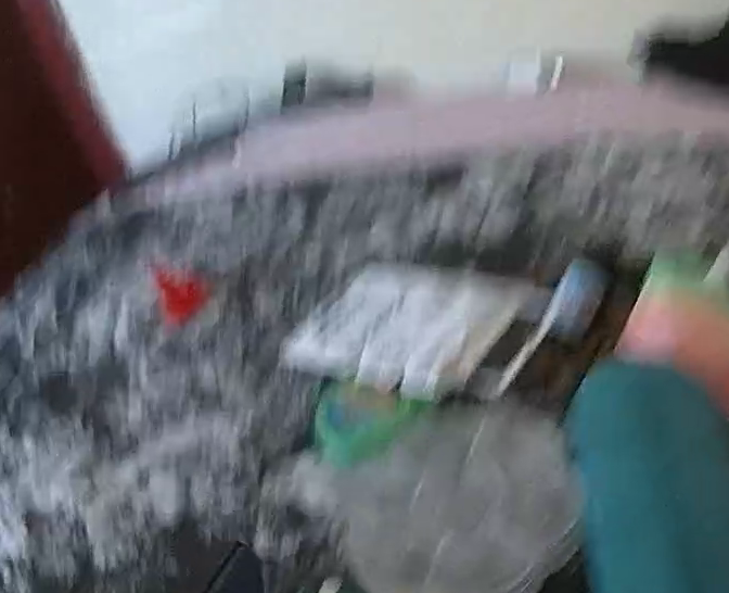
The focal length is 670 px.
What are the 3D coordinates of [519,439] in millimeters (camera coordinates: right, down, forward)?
(69, 65, 291)

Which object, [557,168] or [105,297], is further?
[105,297]

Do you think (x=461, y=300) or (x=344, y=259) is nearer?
(x=461, y=300)

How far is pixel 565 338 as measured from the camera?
329mm

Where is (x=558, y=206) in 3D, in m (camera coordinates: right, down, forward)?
(0.132, -0.063, 0.443)

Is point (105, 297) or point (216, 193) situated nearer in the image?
point (105, 297)

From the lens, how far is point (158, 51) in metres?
0.876

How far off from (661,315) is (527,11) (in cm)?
48.2

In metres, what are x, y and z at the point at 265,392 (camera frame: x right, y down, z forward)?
(-0.060, 0.056, 0.391)

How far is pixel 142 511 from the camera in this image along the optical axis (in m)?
0.350

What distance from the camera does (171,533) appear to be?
331mm

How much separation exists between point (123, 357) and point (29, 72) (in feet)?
3.999

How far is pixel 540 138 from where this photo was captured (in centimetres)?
52.7

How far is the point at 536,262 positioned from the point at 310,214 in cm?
20.6

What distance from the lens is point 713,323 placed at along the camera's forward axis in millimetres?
298

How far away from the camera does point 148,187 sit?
0.727 m

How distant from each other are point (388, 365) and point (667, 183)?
0.242 meters

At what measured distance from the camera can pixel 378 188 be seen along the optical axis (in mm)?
536

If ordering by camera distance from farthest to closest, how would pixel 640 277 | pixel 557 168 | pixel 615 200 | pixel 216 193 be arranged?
pixel 216 193 → pixel 557 168 → pixel 615 200 → pixel 640 277

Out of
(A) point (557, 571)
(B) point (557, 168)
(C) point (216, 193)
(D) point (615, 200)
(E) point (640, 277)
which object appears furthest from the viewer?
(C) point (216, 193)

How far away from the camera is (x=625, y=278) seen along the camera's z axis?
1.152ft

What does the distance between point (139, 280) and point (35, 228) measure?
1.416m

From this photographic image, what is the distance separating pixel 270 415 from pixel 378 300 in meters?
0.098
